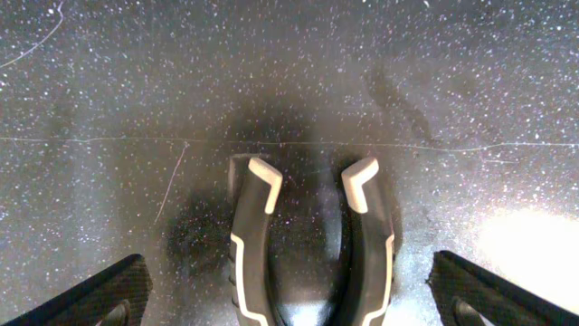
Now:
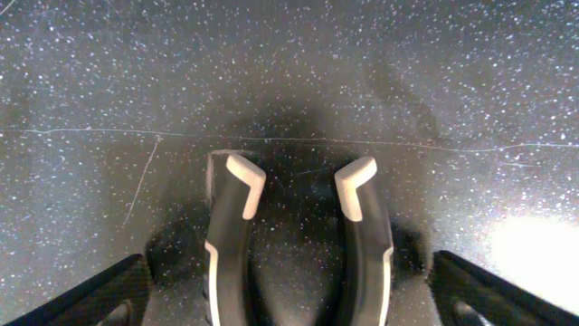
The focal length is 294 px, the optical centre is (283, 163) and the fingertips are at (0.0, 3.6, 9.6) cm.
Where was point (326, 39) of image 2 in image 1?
[331, 55]
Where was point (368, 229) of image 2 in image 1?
[372, 220]
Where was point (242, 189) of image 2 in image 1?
[263, 187]
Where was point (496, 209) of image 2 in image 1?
[481, 201]
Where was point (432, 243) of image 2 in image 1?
[427, 231]
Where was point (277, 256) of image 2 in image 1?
[292, 247]
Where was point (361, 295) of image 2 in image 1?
[366, 278]
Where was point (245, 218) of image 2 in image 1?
[267, 212]
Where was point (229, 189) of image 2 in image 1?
[252, 188]
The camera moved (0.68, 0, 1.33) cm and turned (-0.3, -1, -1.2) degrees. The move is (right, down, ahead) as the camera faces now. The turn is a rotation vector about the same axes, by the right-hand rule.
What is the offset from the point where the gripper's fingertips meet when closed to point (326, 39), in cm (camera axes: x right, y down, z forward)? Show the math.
Match in image 1: (331, 55)
Lens distortion: small
Corrected for the turn = (331, 55) rotated by (0.3, 1, 1.2) degrees = (339, 54)
Disparity in y = 54 - 39 = 15 px
Pixels from centre = 54 - 163 = -109 px
Depth = (focal length · move down - pixels from centre · move ahead) / disparity = (294 · 0 - (-109) · 1.33) / 15 = (0 - (-144.97)) / 15 = 144.97 / 15 = 9.7 cm
Right of the camera = (x - centre x) · depth / focal length = (326 - 283) · 9.7 / 294 = 1.4 cm
Down from the camera = (y - centre y) · depth / focal length = (39 - 163) · 9.7 / 294 = -4.1 cm
Offset = (right, down, depth) - fingertips = (1.4, -4.1, 9.7) - (0.0, 3.6, 9.6) = (1.4, -7.7, 0.1) cm
Between the fingers? no
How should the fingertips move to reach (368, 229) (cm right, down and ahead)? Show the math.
Match in image 1: (372, 220)
Lens distortion: small
Corrected for the turn = (372, 220) rotated by (0.3, 1, 1.2) degrees = (376, 221)
Disparity in x = 376 - 368 = 8 px, too small to triangulate
Depth by eye ≈ 8.8 cm
Right of the camera = (x - centre x) · depth / focal length = (368 - 283) · 8.8 / 294 = 2.5 cm
Down from the camera = (y - centre y) · depth / focal length = (229 - 163) · 8.8 / 294 = 2.0 cm
Offset = (right, down, depth) - fingertips = (2.5, 2.0, 8.8) - (0.0, 3.6, 9.6) = (2.5, -1.6, -0.8) cm
Between the fingers? maybe
